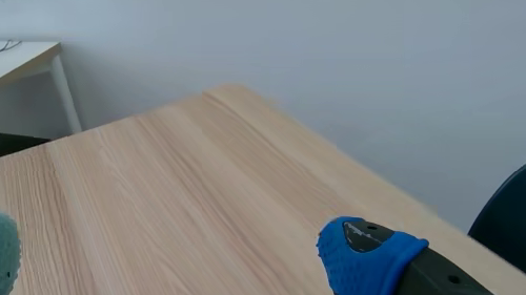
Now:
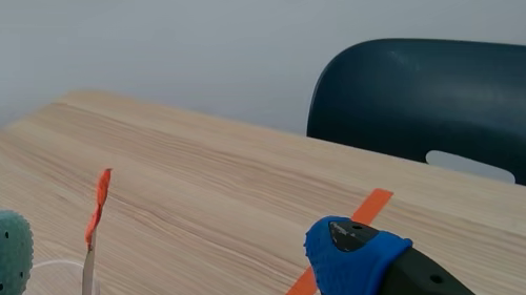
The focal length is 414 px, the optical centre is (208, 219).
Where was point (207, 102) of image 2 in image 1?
[363, 125]
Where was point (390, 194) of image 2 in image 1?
out of view
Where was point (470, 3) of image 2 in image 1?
out of view
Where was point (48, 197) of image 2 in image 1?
[178, 211]
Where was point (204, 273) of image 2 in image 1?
out of view
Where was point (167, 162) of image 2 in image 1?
[307, 214]
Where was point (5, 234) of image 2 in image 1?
on the gripper
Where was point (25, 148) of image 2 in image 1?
[169, 141]
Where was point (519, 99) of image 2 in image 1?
out of view
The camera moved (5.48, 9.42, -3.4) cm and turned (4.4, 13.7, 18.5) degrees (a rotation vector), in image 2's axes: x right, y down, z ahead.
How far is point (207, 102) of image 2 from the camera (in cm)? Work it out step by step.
In image 1: (363, 125)
Lens distortion: small
With the camera's turn undone = (363, 125) rotated by (-4.4, -13.7, -18.5) degrees = (228, 135)
Disparity in y = 135 - 102 = 33 px
Pixels from centre = 135 - 219 = -84 px
Depth = (focal length * move down - pixels from centre * move ahead) / disparity = (414 * 9.42 - (-84) * (-3.4)) / 33 = (3899.88 - 285.6) / 33 = 3614.28 / 33 = 109.5 cm
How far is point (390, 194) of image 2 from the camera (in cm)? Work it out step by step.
In image 1: out of view, so can't triangulate
Depth: about 43.1 cm
